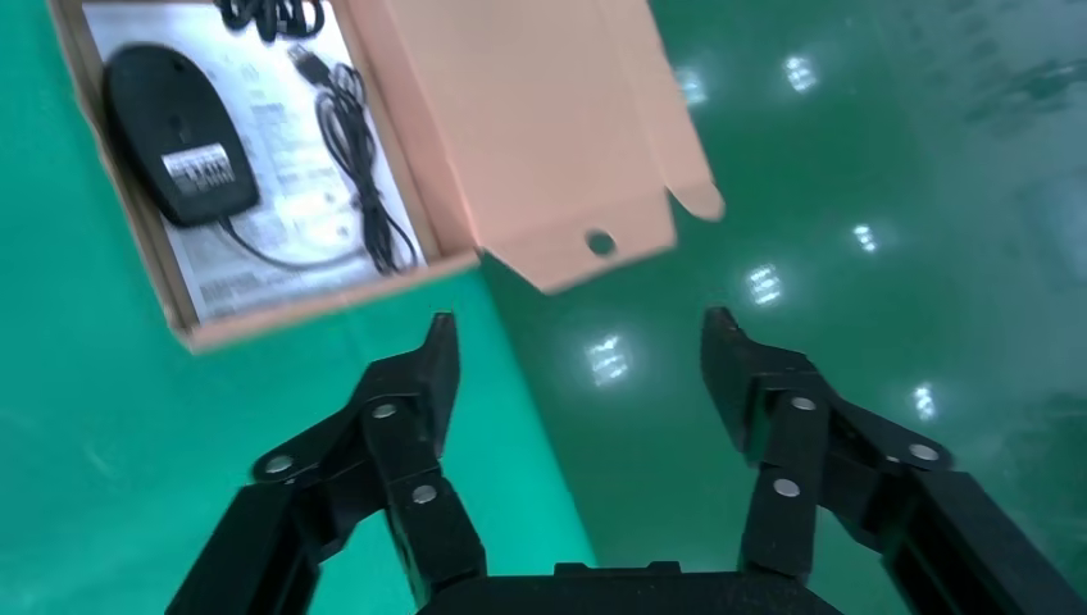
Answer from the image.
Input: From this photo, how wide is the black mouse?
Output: ~6.4 centimetres
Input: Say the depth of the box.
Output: ~43.0 centimetres
